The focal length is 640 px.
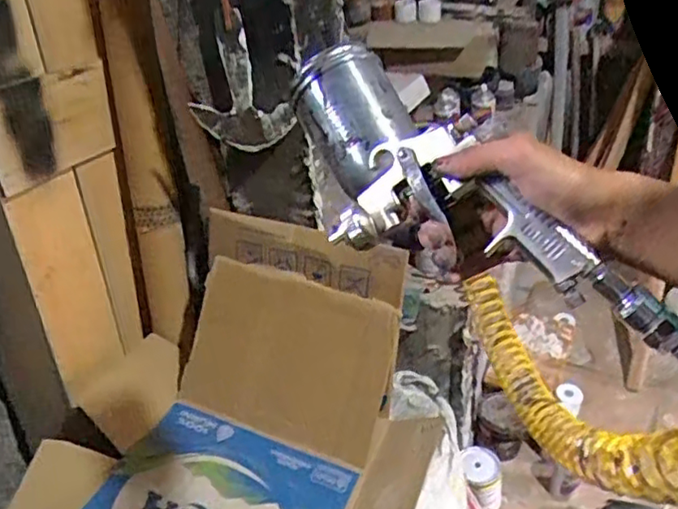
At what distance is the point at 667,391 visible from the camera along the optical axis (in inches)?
69.69

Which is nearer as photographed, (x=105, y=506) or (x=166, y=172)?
(x=105, y=506)

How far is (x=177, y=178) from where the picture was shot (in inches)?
46.78

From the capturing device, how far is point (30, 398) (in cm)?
128.0

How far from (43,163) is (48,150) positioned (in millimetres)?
22

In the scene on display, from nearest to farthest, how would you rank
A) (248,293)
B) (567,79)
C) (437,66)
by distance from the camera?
(248,293) → (437,66) → (567,79)

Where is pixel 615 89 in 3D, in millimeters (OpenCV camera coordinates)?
(927, -551, 2172)

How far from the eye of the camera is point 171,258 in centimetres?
127.6

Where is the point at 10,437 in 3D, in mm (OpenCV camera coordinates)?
(-649, 361, 1239)

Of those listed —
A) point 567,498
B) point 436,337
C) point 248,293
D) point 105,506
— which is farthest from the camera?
point 567,498

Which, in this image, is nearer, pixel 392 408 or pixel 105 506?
pixel 105 506

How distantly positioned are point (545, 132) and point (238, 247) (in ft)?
4.364

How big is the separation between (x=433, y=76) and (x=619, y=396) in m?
1.047

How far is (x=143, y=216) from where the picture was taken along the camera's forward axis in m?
1.141

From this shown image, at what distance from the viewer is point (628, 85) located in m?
2.015

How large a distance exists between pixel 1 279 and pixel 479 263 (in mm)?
974

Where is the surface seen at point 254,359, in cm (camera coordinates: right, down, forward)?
(-14.7, 18.2, 110.0)

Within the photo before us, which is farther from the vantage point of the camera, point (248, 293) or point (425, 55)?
point (425, 55)

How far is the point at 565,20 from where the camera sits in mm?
2109

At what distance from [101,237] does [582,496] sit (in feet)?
4.029

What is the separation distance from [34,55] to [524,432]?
1.344m

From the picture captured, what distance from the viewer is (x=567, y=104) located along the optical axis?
2106 millimetres

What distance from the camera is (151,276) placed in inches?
49.96
